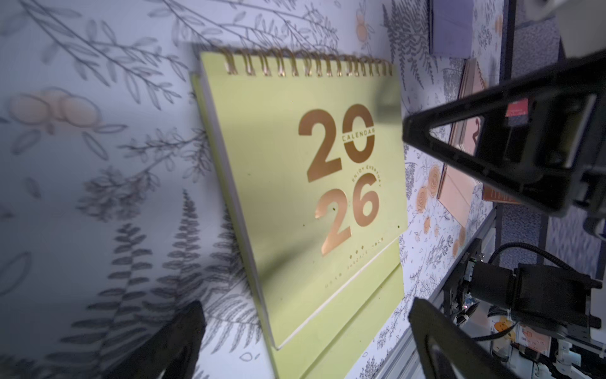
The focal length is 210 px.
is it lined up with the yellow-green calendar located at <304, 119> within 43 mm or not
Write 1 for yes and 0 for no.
0

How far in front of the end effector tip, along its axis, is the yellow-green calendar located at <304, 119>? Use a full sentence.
The approach-axis offset between the TCP and the yellow-green calendar located at <304, 119> is 0.05 m.

